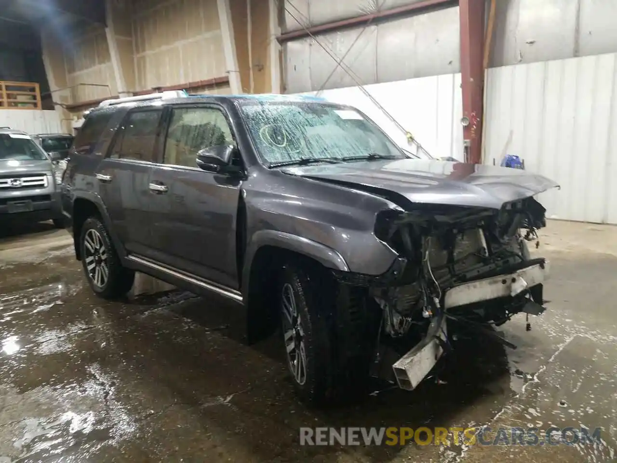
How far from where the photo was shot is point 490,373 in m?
2.93

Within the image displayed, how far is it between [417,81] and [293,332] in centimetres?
702

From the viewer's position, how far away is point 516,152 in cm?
776

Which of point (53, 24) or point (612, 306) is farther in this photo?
point (53, 24)

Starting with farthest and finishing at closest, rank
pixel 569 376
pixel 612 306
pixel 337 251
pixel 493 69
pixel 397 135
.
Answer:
pixel 397 135
pixel 493 69
pixel 612 306
pixel 569 376
pixel 337 251

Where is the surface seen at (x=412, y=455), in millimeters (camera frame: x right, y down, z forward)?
(478, 1024, 2232)

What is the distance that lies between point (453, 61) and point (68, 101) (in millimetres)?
15790

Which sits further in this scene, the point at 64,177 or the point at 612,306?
the point at 64,177

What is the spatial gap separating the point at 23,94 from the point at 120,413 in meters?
19.0

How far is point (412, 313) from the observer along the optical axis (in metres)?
2.39

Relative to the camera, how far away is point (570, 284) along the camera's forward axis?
4.57 m

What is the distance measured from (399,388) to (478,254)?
2.90ft

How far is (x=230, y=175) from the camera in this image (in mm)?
2926

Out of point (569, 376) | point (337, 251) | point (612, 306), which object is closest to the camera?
point (337, 251)

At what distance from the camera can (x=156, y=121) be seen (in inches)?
146

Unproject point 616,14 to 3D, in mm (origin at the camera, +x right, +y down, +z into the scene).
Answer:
(4226, -2970, 6680)

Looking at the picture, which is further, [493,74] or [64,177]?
[493,74]

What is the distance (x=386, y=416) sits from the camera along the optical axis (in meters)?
2.52

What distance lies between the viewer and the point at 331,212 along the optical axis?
2328 millimetres

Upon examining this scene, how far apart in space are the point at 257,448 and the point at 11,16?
21.1 meters

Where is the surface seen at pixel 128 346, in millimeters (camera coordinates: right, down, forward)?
(-1297, 830, 3520)

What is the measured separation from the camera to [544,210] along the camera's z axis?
3074 millimetres

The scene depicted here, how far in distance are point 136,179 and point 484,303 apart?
104 inches
